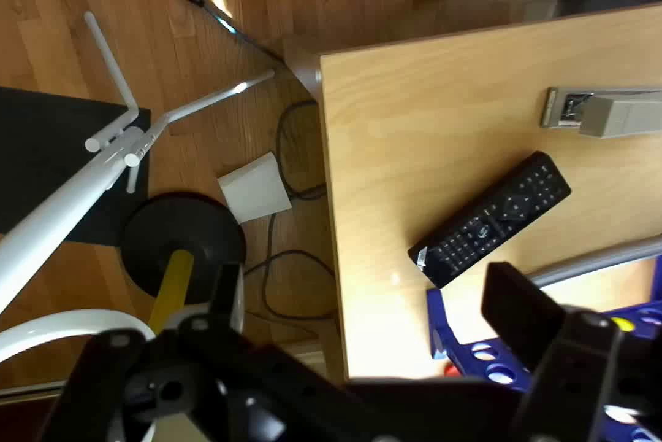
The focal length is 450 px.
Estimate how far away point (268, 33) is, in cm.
113.9
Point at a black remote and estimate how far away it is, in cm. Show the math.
Pixel: (531, 189)
Edges: (420, 269), (557, 169)
Apparent span = √((557 − 420)² + (269 − 169)²) = 170 px
Actual span ≈ 16.4 cm
Depth = focal length × actual span ÷ apparent span = 450 × 16.4 ÷ 170 = 43.4 cm
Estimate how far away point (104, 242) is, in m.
1.340
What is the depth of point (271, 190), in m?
1.306
